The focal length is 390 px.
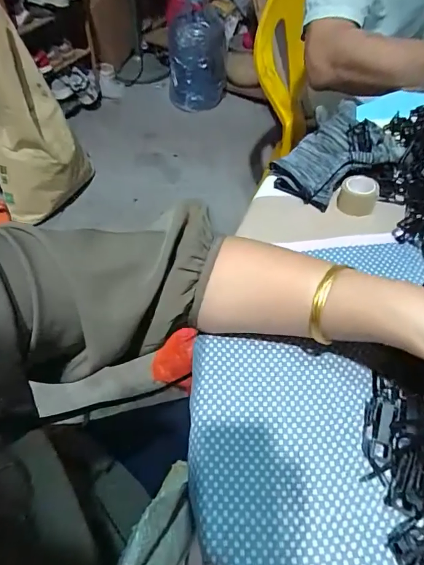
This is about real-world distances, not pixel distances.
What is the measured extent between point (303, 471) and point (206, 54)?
6.995 feet

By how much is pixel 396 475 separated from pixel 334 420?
0.161ft

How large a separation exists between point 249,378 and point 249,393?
12mm

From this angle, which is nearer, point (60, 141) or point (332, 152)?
point (332, 152)

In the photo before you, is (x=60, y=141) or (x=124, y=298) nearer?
(x=124, y=298)

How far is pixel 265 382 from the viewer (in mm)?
300

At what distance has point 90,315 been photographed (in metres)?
0.251

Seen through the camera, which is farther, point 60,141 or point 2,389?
point 60,141

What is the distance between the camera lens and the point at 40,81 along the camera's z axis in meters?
1.373

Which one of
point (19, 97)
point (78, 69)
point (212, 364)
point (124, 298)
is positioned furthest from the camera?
point (78, 69)

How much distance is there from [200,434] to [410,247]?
0.275m

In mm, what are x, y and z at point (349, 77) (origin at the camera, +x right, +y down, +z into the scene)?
(226, -337, 643)

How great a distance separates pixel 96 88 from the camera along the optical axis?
7.077ft

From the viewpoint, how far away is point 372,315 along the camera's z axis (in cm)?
23.8

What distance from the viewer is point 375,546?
0.236 meters

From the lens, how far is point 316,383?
0.299m

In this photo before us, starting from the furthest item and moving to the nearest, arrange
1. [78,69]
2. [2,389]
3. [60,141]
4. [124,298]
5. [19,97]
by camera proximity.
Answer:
[78,69], [60,141], [19,97], [124,298], [2,389]

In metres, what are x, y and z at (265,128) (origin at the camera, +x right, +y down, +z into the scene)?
(0.285, -0.820, 2.077)

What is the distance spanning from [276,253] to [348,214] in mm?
164

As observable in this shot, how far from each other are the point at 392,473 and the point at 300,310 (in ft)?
0.399

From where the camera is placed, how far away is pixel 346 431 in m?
0.277

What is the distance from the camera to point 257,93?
239.0 cm

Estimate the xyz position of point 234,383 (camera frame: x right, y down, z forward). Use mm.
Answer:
(17, 77, 299)
